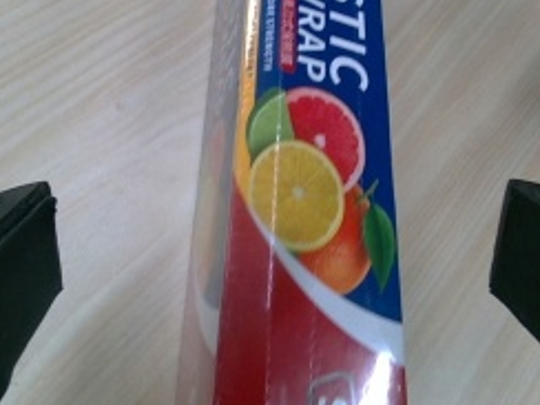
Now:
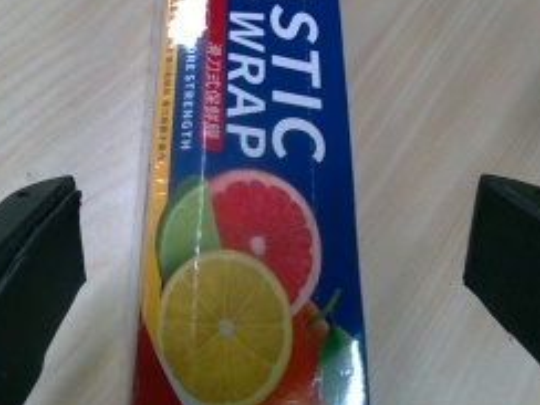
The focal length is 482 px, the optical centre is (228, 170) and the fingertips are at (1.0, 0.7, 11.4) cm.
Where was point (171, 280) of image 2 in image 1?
[257, 158]
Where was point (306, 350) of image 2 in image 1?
[353, 218]
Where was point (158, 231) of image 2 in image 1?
[247, 123]
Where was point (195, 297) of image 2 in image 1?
[276, 170]
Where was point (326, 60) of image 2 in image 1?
[369, 20]
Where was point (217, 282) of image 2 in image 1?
[292, 161]
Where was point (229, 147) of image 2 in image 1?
[299, 71]
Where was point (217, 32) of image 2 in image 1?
out of view
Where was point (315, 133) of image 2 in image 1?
[360, 70]
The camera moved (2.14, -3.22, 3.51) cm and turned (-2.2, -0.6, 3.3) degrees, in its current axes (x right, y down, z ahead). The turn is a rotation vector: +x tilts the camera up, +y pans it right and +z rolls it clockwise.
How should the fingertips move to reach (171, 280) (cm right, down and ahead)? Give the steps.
Same point in image 1: (257, 158)
Lens distortion: small
Corrected for the turn = (257, 158) rotated by (2.2, 0.6, -3.3) degrees = (261, 138)
Shift in y = 138 − 280 = -142 px
Pixels from centre = 138 − 170 = -32 px
Depth = (focal length × move down − pixels from centre × move ahead) ÷ shift = (482 × (-3.22) − (-32) × 3.51) ÷ (-142) = (-1552.04 − (-112.32)) ÷ (-142) = -1439.72 ÷ (-142) = 10.1 cm
Right of the camera = (x − centre x) × depth ÷ focal length = (171 − 228) × 10.1 ÷ 482 = -1.2 cm
Down from the camera = (y − centre y) × depth ÷ focal length = (280 − 170) × 10.1 ÷ 482 = 2.3 cm
From the fingertips = (right, down, depth) − fingertips = (-1.2, 2.3, 10.1) − (1.0, 0.7, 11.4) = (-2.2, 1.6, -1.3) cm
Would closing now pinch that exact spot? maybe
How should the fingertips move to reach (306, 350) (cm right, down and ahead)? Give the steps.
Same point in image 1: (353, 218)
Lens distortion: small
Corrected for the turn = (353, 218) rotated by (2.2, 0.6, -3.3) degrees = (360, 192)
Shift in y = 192 − 350 = -158 px
Pixels from centre = 192 − 170 = 22 px
Depth = (focal length × move down − pixels from centre × move ahead) ÷ shift = (482 × (-3.22) − 22 × 3.51) ÷ (-158) = (-1552.04 − 77.22) ÷ (-158) = -1629.26 ÷ (-158) = 10.3 cm
Right of the camera = (x − centre x) × depth ÷ focal length = (306 − 228) × 10.3 ÷ 482 = 1.7 cm
Down from the camera = (y − centre y) × depth ÷ focal length = (350 − 170) × 10.3 ÷ 482 = 3.8 cm
From the fingertips = (right, down, depth) − fingertips = (1.7, 3.8, 10.3) − (1.0, 0.7, 11.4) = (0.7, 3.1, -1.1) cm
Would closing now pinch that exact spot? no
